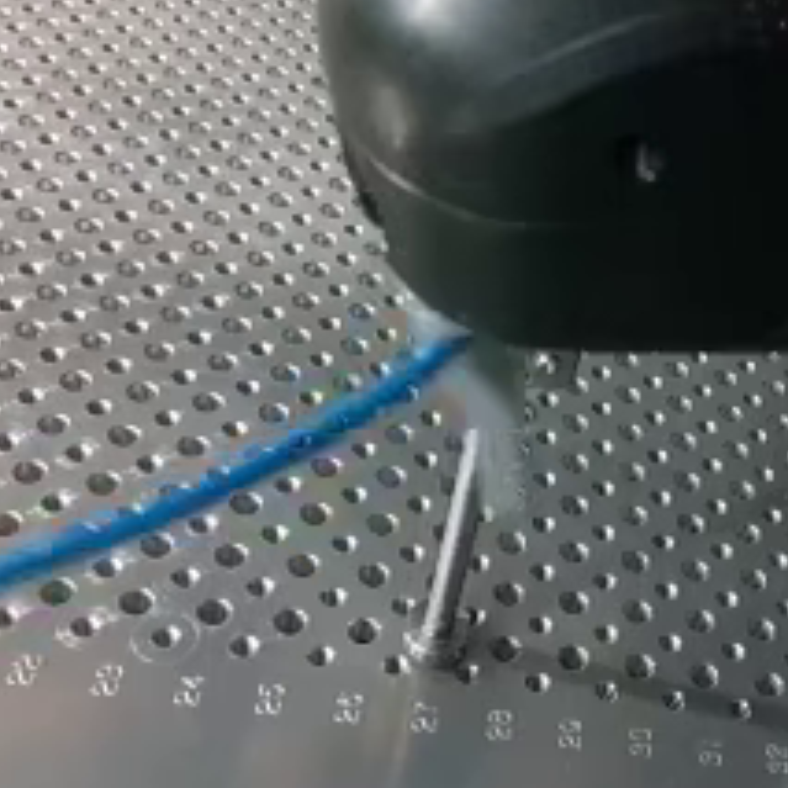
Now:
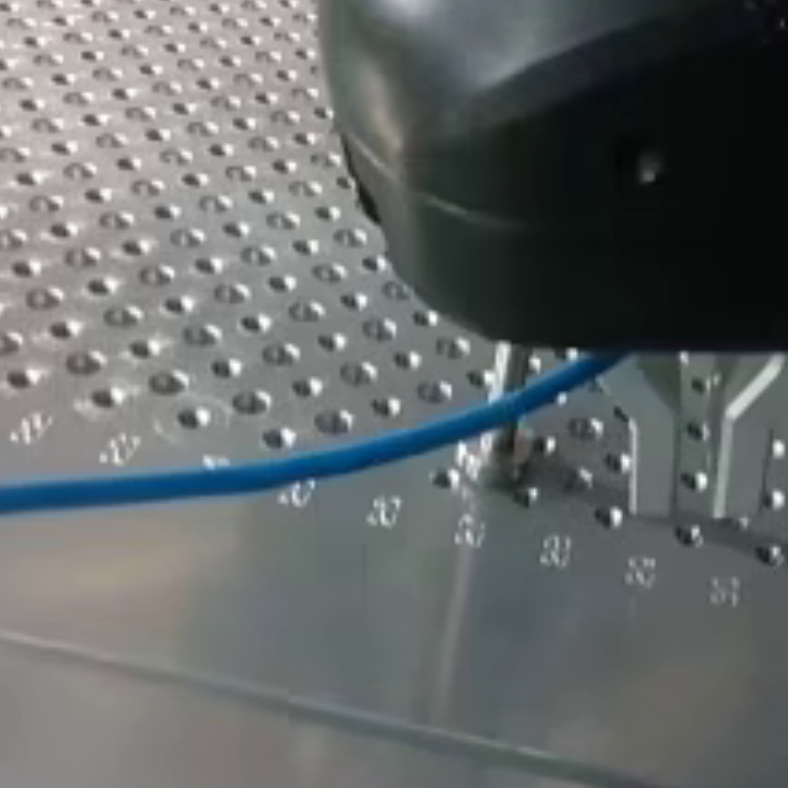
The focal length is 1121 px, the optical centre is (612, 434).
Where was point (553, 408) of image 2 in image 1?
[478, 575]
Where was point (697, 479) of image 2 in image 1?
[608, 631]
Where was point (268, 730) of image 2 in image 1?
out of view
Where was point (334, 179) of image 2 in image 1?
[248, 347]
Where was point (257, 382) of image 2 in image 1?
[215, 589]
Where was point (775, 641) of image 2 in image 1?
[684, 785]
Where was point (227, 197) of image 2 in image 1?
[152, 382]
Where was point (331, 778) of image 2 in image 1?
out of view
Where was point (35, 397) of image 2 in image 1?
[19, 636]
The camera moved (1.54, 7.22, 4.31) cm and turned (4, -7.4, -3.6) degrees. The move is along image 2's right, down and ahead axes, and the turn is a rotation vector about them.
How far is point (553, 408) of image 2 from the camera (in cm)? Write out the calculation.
Match in image 1: (478, 575)
Lens distortion: small
Without the rotation = (478, 575) rotated by (-4, 7.4, 3.6) degrees = (612, 650)
Shift in y = 650 - 408 = 242 px
Pixels from centre = 650 - 434 = 216 px
Depth = (focal length * move down - pixels from centre * move ahead) / shift = (1121 * 7.22 - 216 * 4.31) / 242 = (8093.62 - 930.96) / 242 = 7162.66 / 242 = 29.6 cm
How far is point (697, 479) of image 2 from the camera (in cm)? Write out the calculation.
Match in image 1: (608, 631)
Lens distortion: small
Without the rotation = (608, 631) rotated by (-4, 7.4, 3.6) degrees = (739, 719)
Shift in y = 719 - 479 = 240 px
Pixels from centre = 719 - 434 = 285 px
Depth = (focal length * move down - pixels from centre * move ahead) / shift = (1121 * 7.22 - 285 * 4.31) / 240 = (8093.62 - 1228.35) / 240 = 6865.27 / 240 = 28.6 cm
